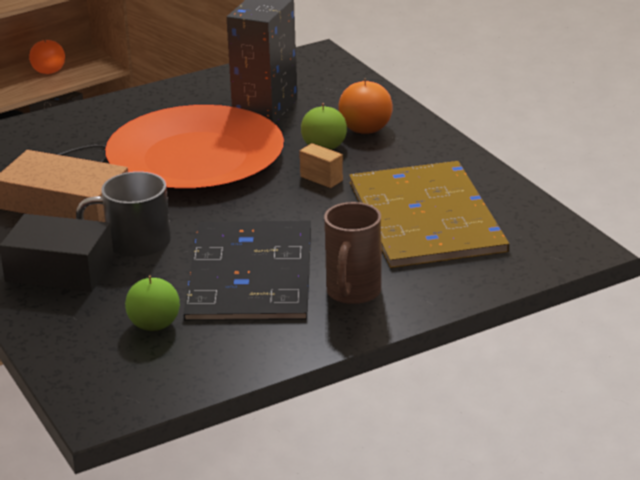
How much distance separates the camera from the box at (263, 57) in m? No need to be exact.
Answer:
~2.3m
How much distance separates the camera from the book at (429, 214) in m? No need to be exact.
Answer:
~2.1m
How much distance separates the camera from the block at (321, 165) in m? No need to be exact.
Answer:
~2.1m
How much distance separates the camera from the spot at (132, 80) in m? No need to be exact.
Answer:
~3.3m
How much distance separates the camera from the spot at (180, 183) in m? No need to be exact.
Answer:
~2.2m
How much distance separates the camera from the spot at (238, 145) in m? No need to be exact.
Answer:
~2.3m
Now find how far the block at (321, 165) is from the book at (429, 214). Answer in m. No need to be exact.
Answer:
~0.2m
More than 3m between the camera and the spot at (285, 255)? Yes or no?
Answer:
No
